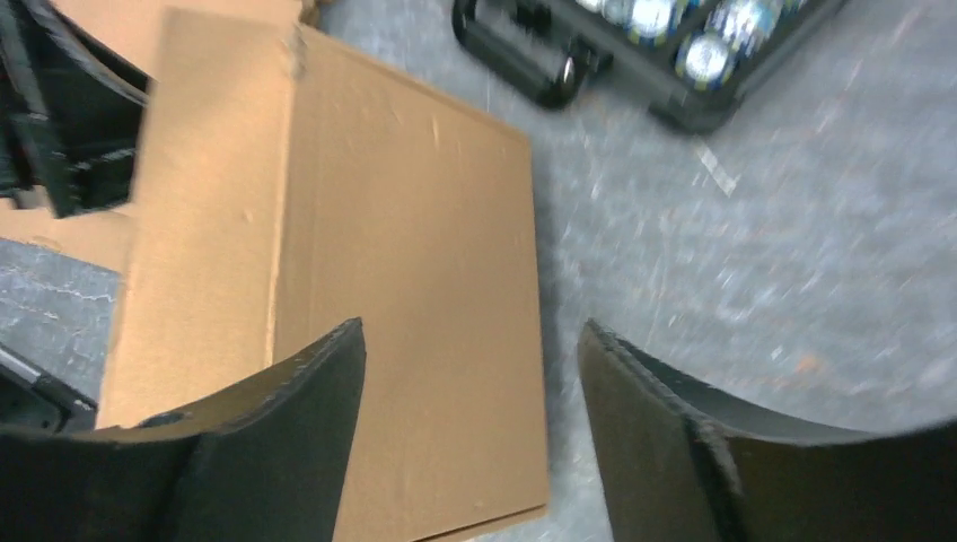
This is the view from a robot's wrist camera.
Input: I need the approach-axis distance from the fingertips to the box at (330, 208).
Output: 0.077 meters
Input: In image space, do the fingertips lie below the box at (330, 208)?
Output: yes
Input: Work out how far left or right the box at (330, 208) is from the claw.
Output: 0.063 meters to the left
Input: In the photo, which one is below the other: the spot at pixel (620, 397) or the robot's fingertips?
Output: the spot at pixel (620, 397)
